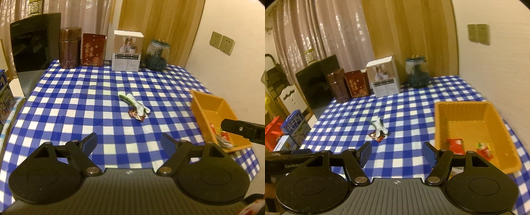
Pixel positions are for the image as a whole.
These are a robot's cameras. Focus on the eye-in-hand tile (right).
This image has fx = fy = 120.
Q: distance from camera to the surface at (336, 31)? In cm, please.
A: 118.2
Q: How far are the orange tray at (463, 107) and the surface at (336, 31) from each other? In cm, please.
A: 165.7
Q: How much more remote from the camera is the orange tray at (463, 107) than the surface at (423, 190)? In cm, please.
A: 32.0
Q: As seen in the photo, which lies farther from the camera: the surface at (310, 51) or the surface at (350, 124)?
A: surface at (310, 51)
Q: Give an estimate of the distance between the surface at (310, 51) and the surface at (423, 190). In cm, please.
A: 114.4
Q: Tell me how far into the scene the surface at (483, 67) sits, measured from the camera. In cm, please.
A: 42.5
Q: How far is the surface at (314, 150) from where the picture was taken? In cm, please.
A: 40.4
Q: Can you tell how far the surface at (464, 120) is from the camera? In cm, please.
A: 38.6
